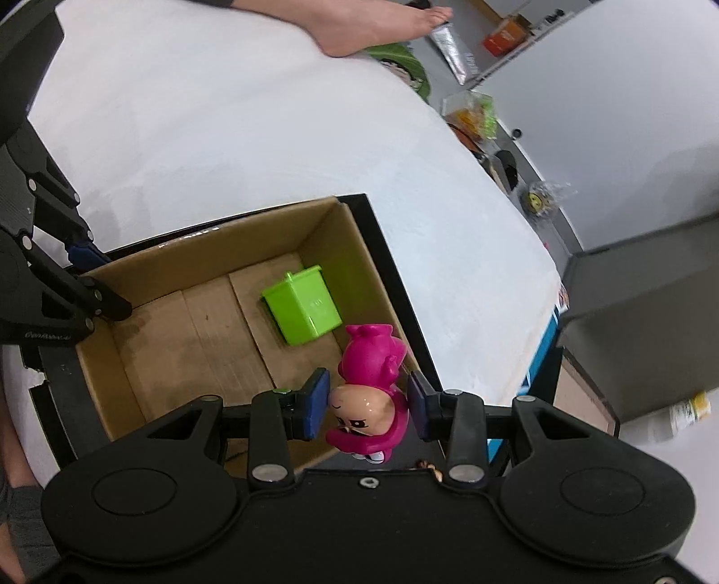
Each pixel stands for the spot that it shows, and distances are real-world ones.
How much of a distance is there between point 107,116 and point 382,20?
383 millimetres

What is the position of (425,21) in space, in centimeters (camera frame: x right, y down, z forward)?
(8.3, -40.0, 35.8)

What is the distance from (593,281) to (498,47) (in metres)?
1.448

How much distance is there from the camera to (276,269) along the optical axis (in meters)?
0.296

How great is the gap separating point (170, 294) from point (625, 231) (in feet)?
5.409

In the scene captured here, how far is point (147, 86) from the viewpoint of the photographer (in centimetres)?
26.7

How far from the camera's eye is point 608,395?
639 mm

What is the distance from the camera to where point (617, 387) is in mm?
616

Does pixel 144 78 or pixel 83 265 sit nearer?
pixel 83 265

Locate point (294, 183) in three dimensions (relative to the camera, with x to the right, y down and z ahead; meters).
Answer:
(-0.078, -0.121, 0.334)

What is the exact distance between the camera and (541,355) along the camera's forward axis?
476 mm

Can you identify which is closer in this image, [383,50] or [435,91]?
[383,50]

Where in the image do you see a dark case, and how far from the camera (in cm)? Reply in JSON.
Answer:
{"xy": [652, 314], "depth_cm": 48.7}

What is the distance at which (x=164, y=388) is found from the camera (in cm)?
23.2

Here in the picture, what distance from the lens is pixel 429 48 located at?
4.052 ft

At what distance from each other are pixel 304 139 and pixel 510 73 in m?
1.209

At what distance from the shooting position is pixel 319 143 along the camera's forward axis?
1.172 ft

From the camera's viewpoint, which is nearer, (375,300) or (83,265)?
(83,265)
